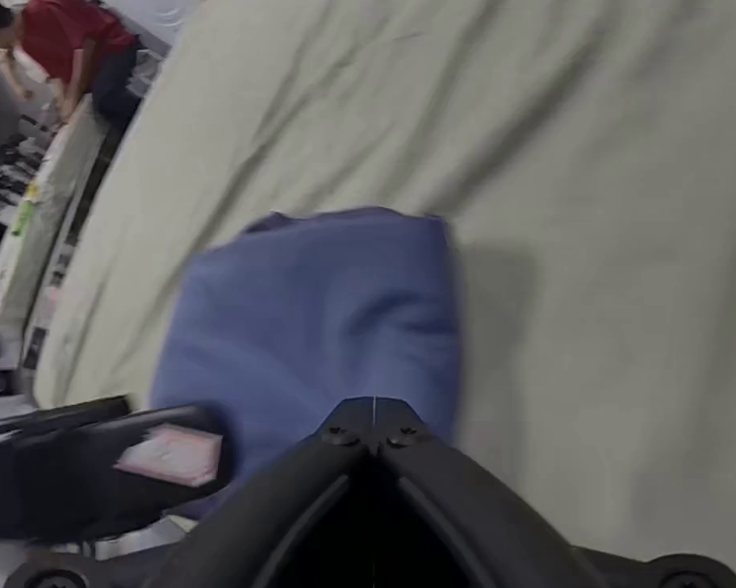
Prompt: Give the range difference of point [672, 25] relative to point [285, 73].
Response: approx. -26.4 cm

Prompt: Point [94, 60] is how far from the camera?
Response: approx. 159.2 cm

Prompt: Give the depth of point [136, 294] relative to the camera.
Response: approx. 49.3 cm

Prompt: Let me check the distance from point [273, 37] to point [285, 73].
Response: approx. 12.8 cm

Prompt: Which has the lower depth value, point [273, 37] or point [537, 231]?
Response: point [537, 231]

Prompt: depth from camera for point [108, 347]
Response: approx. 50.9 cm

